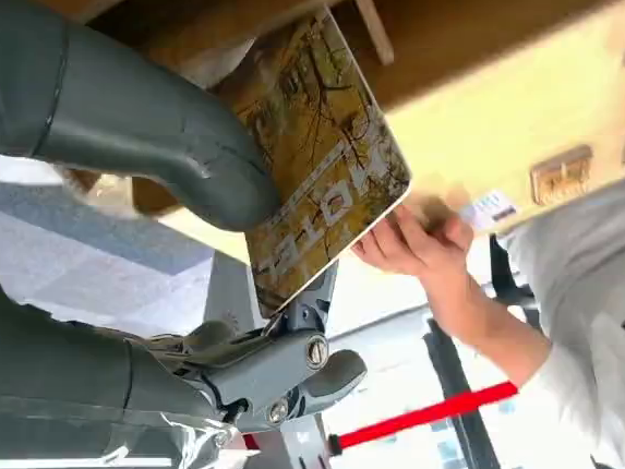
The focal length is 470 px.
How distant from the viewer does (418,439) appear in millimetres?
3551

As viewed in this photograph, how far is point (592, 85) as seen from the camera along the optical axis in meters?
0.39

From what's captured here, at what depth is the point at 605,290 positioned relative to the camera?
79.7 centimetres

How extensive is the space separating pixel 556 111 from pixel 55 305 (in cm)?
222.6

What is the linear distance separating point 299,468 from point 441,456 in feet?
8.69

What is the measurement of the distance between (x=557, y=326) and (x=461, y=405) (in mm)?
657

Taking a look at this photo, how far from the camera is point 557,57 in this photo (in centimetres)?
34.5

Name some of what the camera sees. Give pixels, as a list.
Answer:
- yellow-brown patterned card (321,171)

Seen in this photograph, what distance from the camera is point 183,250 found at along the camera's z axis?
1.93 m

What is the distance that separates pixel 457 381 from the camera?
3.44m

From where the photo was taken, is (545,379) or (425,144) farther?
(545,379)

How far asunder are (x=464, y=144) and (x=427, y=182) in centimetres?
5.6

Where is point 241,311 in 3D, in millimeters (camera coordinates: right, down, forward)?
(-209, 224, 1362)

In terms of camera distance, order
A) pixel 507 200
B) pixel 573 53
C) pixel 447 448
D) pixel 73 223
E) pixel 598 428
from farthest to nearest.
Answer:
pixel 447 448 → pixel 73 223 → pixel 598 428 → pixel 507 200 → pixel 573 53

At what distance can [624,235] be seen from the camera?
81.5 cm

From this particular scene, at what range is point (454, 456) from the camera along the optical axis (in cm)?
336.9

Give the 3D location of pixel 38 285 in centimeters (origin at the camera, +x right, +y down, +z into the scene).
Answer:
(-115.5, 21.3, 190.2)

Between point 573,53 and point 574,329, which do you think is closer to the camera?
point 573,53
